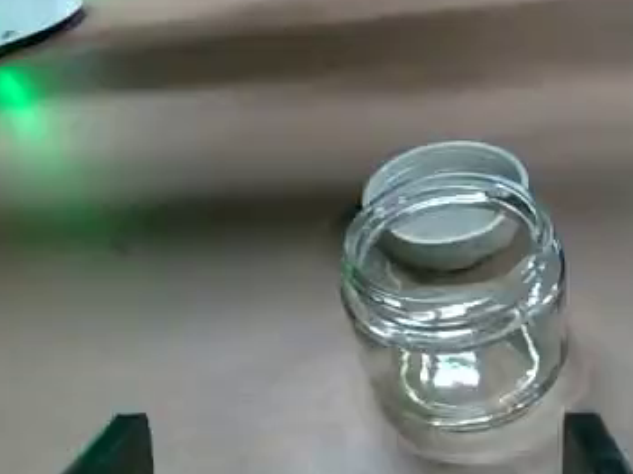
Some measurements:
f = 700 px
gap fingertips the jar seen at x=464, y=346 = 0.09 metres
